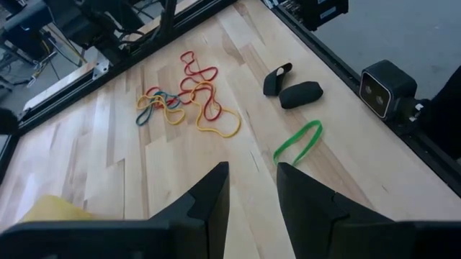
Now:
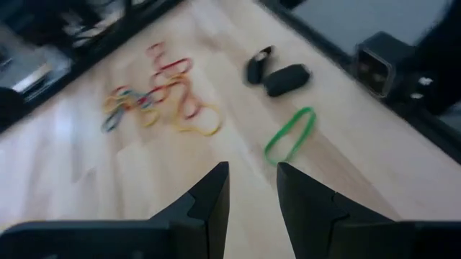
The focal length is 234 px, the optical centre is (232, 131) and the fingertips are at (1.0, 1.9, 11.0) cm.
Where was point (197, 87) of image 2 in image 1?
[221, 93]
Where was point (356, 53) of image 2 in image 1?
[362, 77]
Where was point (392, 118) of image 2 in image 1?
[390, 137]
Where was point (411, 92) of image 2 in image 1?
[409, 116]
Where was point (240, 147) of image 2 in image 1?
[253, 150]
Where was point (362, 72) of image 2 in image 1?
[367, 94]
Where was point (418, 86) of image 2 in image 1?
[414, 111]
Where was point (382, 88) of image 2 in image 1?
[385, 109]
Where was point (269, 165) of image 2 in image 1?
[276, 168]
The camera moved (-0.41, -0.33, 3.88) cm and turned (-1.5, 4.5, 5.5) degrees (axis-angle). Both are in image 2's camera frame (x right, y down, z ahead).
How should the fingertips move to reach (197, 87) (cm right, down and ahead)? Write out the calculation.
Same point in image 1: (221, 93)
Lens distortion: small
Without the rotation = (221, 93) rotated by (1.5, -4.5, -5.5) degrees = (198, 89)
Parallax in y = 89 - 87 = 2 px, too small to triangulate
Depth by eye ≈ 35.0 cm
Right of the camera = (x - centre x) × depth / focal length = (197 - 232) × 35.0 / 234 = -5.2 cm
Down from the camera = (y - centre y) × depth / focal length = (87 - 131) × 35.0 / 234 = -6.6 cm
From the fingertips = (right, down, depth) - fingertips = (-5.2, -6.6, 35.0) - (1.0, 1.9, 11.0) = (-6.2, -8.5, 24.0) cm
Would the fingertips close on that exact spot? no
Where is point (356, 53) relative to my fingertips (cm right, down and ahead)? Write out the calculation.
Same point in image 1: (362, 77)
Lens distortion: small
Without the rotation = (362, 77) rotated by (1.5, -4.5, -5.5) degrees = (334, 62)
Parallax in x = 334 - 356 = -22 px
Pixels from centre = 334 - 232 = 102 px
Depth = (focal length × move right - pixels from centre × move ahead) / parallax = (234 × (-0.41) - 102 × 3.88) / (-22) = (-95.94 - 395.76) / (-22) = -491.7 / (-22) = 22.3 cm
Right of the camera ≈ 11.9 cm
Down from the camera ≈ -7.6 cm
From the fingertips = (right, down, depth) - fingertips = (11.9, -7.6, 22.3) - (1.0, 1.9, 11.0) = (10.9, -9.5, 11.3) cm
Would the fingertips close on that exact spot? no
